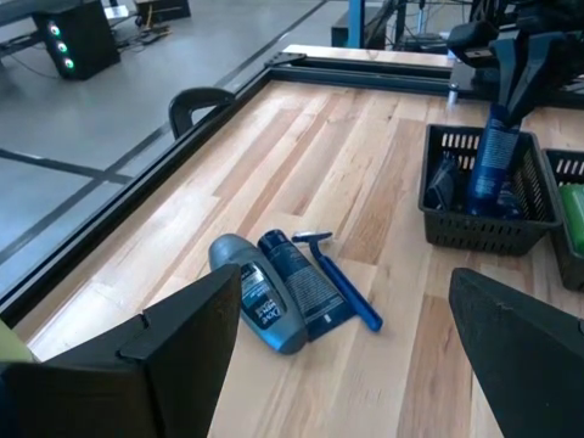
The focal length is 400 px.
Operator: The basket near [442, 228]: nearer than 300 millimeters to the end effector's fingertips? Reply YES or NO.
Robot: YES
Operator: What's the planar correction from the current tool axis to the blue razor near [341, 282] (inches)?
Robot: The sideways and vertical offset from the gripper's axis to the blue razor near [341, 282] is 0.6 inches to the right and 4.2 inches down.
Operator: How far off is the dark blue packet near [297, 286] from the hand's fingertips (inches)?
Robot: About 8.6 inches straight-line.
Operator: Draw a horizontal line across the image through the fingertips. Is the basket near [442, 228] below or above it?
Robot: The basket near [442, 228] appears above the fingertips in the image.
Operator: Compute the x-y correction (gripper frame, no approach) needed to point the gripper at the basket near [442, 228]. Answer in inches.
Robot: In the end effector's frame, pointing the fingers straight at the basket near [442, 228] calls for a shift of 4.1 inches to the right and 2.7 inches down.
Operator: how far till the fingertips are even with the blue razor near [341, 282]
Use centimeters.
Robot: I'd say 20.2 centimeters.
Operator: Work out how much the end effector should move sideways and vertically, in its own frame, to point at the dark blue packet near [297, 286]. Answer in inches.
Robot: It's 0.9 inches to the left and 4.1 inches down.
